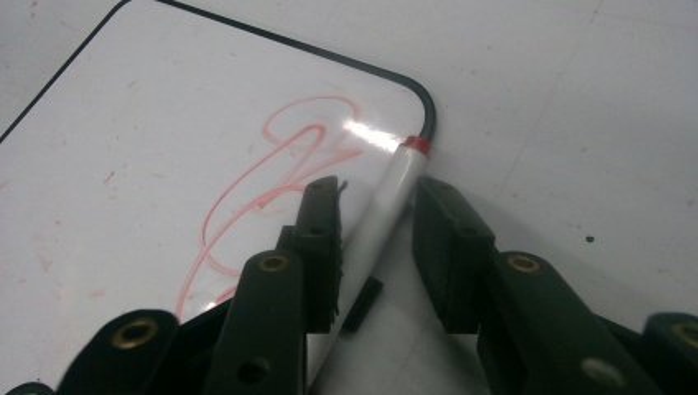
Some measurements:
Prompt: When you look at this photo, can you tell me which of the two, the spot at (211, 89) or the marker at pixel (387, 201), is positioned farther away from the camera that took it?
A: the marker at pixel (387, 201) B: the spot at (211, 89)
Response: B

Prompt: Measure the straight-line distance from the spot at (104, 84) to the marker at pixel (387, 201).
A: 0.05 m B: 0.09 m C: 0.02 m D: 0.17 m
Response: D

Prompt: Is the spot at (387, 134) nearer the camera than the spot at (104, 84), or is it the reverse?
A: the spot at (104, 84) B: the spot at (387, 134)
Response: B

